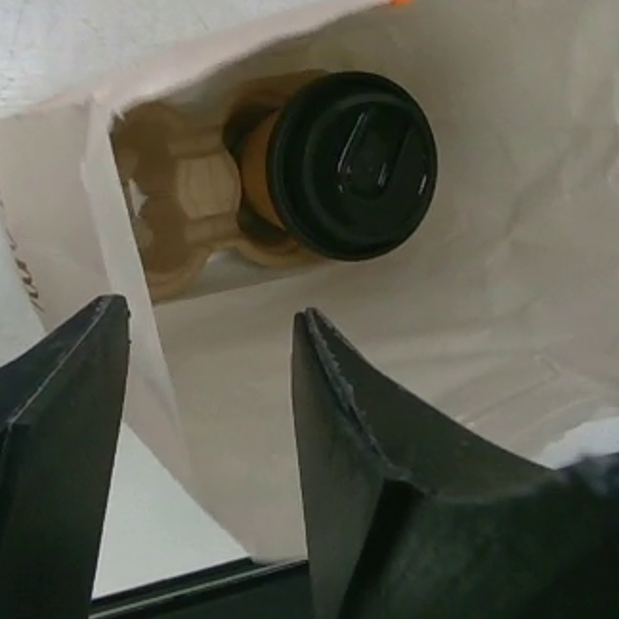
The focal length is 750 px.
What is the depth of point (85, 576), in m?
0.112
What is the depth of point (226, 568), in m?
0.462
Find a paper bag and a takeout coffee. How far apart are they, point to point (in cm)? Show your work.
Paper bag: at (608, 109), depth ~ 28.3 cm
Takeout coffee: at (341, 165), depth ~ 34.0 cm
Gap across the image ~ 9.5 cm
Depth gap = 34.0 - 28.3 = 5.7 cm
Total distance = sqrt(gap across the image**2 + depth gap**2) = sqrt(9.5**2 + 5.7**2) = 11.1 cm
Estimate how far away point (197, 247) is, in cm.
40.1
